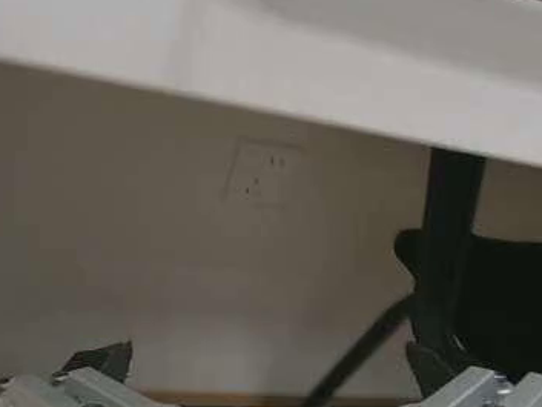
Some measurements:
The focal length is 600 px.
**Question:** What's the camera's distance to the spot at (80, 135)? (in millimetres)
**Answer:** 670mm.

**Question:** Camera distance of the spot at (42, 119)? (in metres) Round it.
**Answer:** 0.65m.

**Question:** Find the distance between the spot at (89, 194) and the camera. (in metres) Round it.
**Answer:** 0.70m.

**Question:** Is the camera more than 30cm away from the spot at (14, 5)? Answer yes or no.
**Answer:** No.

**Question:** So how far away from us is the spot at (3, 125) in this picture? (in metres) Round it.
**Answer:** 0.64m.

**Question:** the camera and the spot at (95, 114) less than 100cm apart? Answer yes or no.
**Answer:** Yes.

